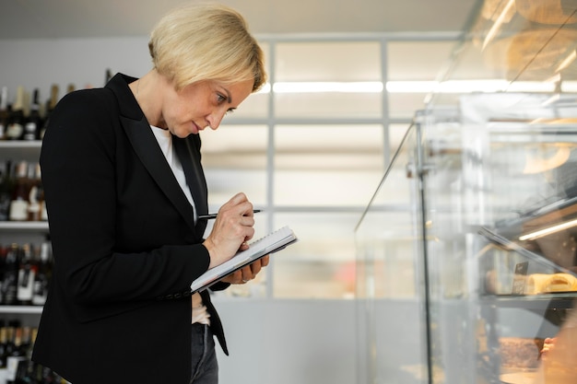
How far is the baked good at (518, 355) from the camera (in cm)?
86.6
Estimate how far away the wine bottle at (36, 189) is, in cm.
310.5
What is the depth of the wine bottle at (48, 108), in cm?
323.8
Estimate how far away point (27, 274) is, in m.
2.992
